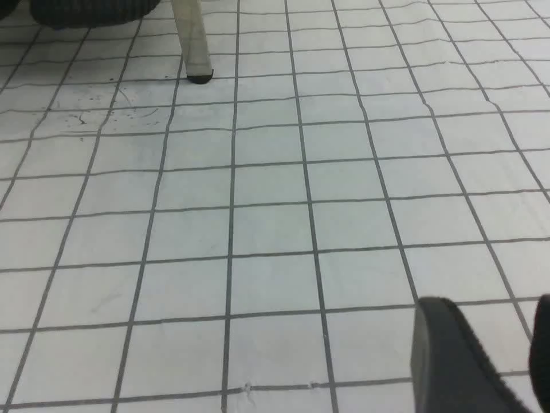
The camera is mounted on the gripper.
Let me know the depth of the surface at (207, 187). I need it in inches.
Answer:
13.8 in.
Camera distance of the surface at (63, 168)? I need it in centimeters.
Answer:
37.1 cm.
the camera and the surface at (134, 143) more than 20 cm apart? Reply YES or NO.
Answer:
YES.
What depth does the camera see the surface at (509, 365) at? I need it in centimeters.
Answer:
24.7 cm.
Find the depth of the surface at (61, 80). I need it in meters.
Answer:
0.465 m.
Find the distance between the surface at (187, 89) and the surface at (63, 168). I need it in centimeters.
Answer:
12.9 cm.
